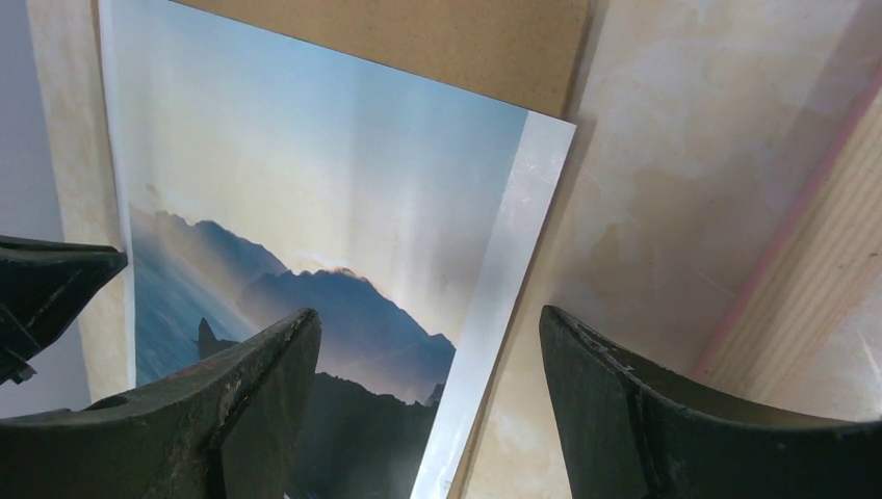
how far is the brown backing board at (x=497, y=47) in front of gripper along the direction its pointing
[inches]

Looks like 2.3 in.

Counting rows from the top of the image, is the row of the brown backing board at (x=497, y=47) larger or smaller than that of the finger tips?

The row number is smaller for the brown backing board at (x=497, y=47).

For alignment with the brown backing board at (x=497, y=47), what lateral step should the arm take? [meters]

Something like 0.022 m right.

